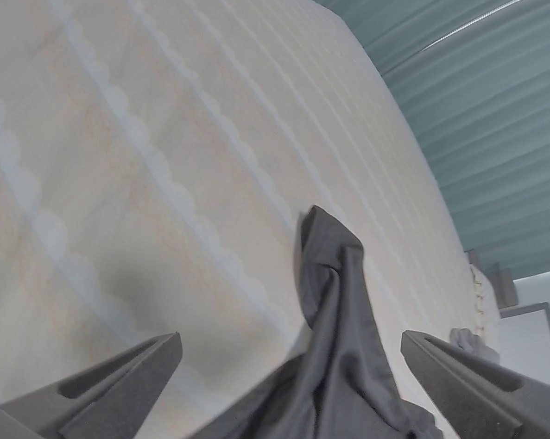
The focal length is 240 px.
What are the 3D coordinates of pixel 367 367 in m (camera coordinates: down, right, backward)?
(0.157, 0.096, -0.216)

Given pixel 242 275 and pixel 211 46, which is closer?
pixel 242 275

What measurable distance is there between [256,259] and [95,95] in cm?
16.6

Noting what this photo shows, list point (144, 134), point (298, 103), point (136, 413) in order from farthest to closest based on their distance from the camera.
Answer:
point (298, 103), point (144, 134), point (136, 413)

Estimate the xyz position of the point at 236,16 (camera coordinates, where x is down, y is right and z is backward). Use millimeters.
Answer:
(-287, -59, -277)

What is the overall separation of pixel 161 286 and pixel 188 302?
0.065 ft

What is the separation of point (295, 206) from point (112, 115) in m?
0.170

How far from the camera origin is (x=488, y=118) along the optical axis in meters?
0.962

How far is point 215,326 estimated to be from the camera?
0.477 ft

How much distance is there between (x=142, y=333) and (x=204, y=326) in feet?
0.125

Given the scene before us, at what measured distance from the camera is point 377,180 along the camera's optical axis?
15.87 inches

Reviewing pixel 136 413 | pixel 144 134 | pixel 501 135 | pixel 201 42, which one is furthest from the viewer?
pixel 501 135

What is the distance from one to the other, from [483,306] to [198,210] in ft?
4.578

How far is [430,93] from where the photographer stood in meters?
1.083

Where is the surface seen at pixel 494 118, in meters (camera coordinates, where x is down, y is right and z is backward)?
(-0.562, 1.190, -0.942)

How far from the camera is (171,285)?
13.6 centimetres

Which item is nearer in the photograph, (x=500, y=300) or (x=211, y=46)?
(x=211, y=46)

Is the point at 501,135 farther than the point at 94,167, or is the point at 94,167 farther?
the point at 501,135

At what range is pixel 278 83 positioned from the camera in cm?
28.3

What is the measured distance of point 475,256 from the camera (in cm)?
133.7

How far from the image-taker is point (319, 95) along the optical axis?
0.353 metres

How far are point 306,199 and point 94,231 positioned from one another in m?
0.189

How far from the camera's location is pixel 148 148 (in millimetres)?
150
